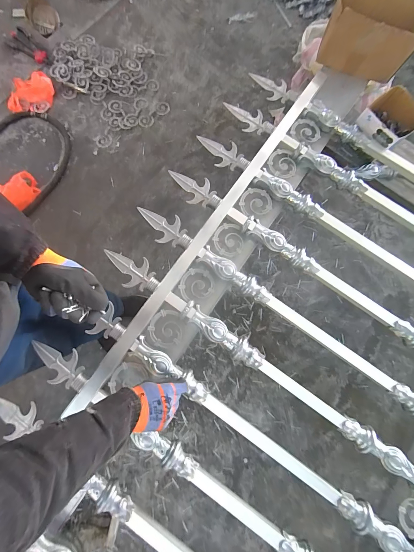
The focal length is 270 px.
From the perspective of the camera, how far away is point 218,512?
4.127 ft

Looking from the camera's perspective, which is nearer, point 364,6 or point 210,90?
point 364,6

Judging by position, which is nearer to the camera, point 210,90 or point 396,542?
point 396,542

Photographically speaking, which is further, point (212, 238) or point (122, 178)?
point (122, 178)

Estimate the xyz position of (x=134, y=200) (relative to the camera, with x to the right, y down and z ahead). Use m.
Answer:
(-0.378, -0.403, 1.360)

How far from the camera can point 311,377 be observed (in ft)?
4.167

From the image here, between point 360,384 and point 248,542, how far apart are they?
83.8 centimetres

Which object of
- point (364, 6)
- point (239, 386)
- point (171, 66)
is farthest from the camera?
point (171, 66)

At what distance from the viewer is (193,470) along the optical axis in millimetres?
599

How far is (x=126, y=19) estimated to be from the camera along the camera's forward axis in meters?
1.521

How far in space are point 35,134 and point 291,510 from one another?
2.187m

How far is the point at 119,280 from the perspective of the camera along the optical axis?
1344 mm

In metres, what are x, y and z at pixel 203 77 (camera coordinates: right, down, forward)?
(-0.018, -1.179, 1.495)

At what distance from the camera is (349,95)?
0.794m

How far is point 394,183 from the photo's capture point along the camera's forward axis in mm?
827

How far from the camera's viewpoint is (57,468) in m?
0.361

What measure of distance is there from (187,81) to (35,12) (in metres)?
0.889

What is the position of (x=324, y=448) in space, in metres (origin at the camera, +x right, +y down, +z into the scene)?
(0.508, 0.737, 1.238)

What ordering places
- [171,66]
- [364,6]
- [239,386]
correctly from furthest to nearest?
[171,66], [239,386], [364,6]

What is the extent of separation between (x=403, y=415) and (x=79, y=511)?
1495 mm

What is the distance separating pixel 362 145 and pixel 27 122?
5.314 feet

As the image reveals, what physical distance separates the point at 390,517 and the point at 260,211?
746 millimetres

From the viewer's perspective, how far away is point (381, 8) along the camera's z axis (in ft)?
2.231
